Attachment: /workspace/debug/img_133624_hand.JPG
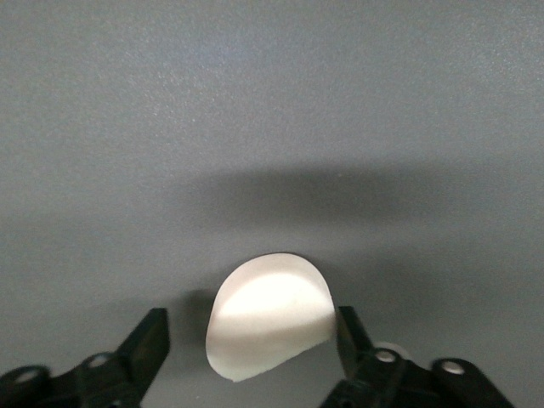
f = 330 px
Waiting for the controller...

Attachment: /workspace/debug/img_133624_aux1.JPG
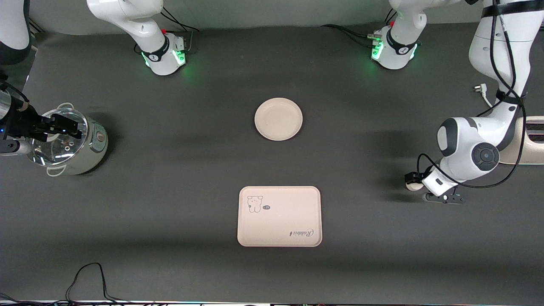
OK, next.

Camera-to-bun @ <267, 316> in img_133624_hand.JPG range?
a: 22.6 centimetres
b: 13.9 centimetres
b
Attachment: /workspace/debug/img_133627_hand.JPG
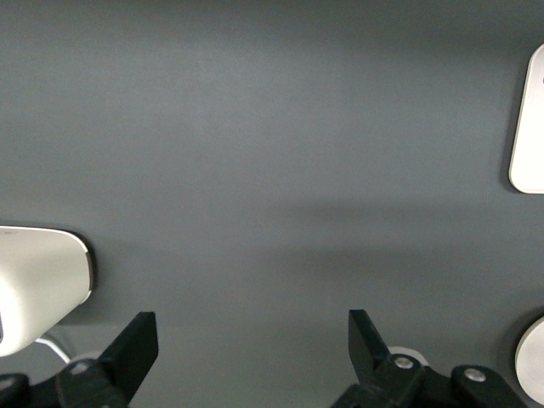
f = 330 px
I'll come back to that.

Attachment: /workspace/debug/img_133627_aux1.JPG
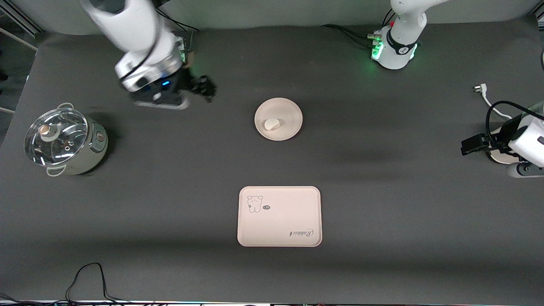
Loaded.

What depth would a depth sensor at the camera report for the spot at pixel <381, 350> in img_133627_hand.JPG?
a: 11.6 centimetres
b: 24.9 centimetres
a
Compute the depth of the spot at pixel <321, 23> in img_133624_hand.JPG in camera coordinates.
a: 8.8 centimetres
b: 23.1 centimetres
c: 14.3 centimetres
c
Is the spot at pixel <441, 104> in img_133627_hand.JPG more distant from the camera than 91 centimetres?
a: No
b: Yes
a
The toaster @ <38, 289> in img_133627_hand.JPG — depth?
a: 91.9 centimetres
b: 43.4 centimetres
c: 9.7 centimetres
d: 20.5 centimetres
b
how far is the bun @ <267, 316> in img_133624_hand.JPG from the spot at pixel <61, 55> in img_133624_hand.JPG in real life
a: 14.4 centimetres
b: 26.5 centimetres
a
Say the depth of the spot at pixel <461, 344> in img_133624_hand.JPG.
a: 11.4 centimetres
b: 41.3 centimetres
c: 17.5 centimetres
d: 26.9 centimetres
c
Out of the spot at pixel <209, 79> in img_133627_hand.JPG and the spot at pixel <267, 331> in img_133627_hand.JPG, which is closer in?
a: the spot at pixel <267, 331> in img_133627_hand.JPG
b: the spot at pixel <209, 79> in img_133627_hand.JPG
b
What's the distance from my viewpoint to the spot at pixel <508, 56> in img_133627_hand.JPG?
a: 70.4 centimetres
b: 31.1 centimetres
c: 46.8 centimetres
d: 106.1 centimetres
c
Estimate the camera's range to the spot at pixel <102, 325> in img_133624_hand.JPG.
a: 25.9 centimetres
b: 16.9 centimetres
b
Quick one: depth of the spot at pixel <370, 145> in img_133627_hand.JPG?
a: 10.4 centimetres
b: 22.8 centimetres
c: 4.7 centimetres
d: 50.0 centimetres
d
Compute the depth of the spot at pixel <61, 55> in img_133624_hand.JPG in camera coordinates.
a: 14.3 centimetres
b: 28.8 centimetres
a
